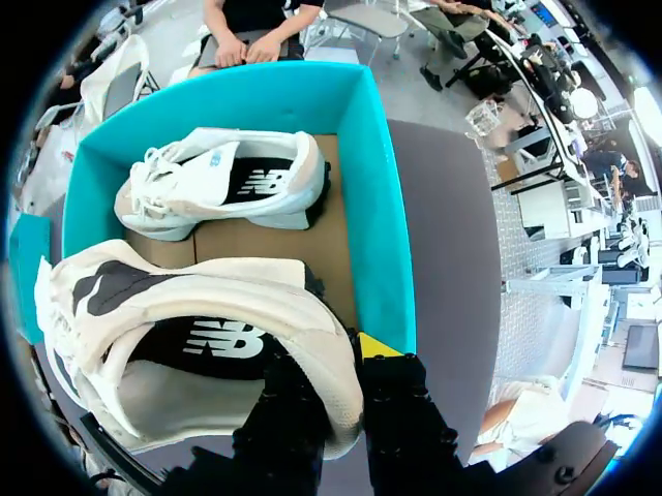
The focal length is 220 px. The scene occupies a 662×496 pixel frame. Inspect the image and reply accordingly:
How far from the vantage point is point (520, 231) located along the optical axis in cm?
147.3

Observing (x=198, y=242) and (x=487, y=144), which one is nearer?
(x=198, y=242)

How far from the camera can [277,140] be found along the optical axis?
182 millimetres

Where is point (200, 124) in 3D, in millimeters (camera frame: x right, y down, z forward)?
(-176, -157, 184)

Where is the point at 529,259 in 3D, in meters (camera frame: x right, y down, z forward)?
(1.704, 0.052, 1.500)

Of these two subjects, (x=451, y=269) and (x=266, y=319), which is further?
(x=451, y=269)

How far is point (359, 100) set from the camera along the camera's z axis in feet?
0.597

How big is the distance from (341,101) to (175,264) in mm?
296

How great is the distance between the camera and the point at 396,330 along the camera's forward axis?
0.577ft

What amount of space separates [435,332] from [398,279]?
22.0 centimetres

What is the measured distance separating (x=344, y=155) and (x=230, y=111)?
15.5 centimetres

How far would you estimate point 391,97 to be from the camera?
120.9 centimetres

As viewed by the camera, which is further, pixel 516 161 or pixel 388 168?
pixel 516 161

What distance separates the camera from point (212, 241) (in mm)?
243

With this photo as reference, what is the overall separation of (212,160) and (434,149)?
34.6 centimetres

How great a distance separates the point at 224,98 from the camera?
0.521 ft

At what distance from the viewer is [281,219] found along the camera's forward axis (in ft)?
0.787
